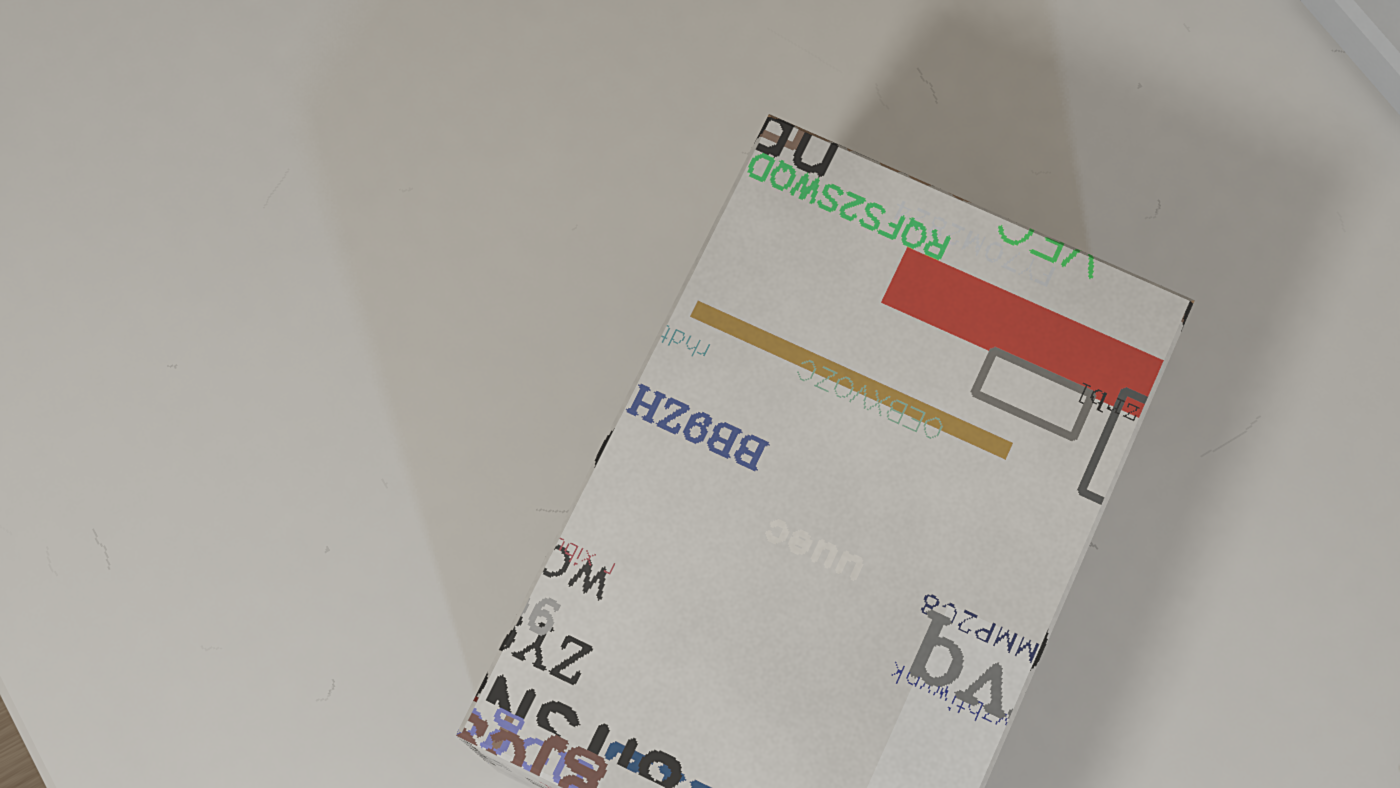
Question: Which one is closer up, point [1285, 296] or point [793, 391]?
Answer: Point [793, 391]

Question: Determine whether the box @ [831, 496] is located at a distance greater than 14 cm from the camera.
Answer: Yep

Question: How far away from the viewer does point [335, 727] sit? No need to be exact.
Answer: 37 cm

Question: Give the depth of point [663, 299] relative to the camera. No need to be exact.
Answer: 40 cm

